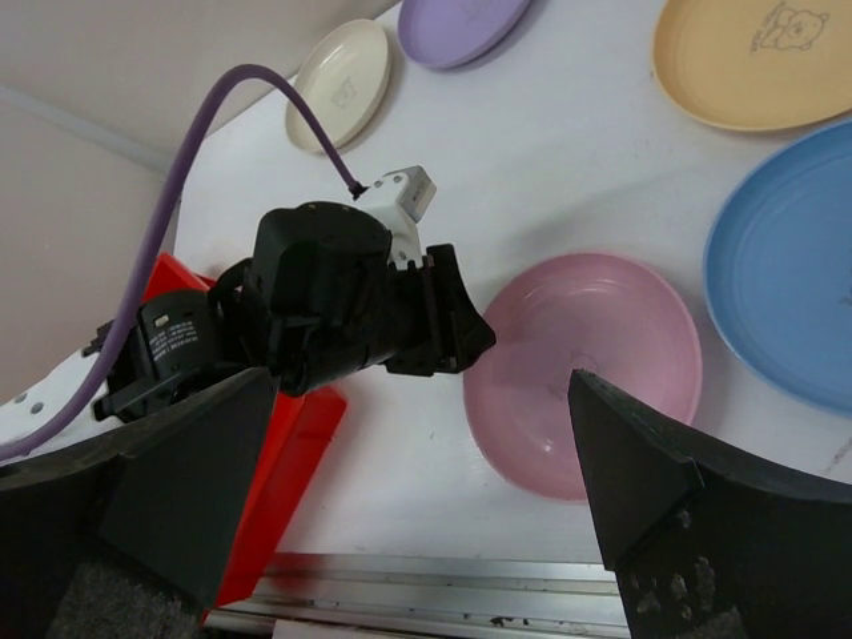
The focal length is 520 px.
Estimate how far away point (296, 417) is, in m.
0.506
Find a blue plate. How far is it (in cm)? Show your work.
Pixel: (779, 245)
Edge pixels: (778, 153), (778, 386)
Span in the image = 386 - 153 = 233 px
Real span: about 16.2 cm
Distance from the camera = focal length * real span / span in the image = 520 * 16.2 / 233 = 36.2 cm
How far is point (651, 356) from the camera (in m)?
0.402
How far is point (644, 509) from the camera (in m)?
0.095
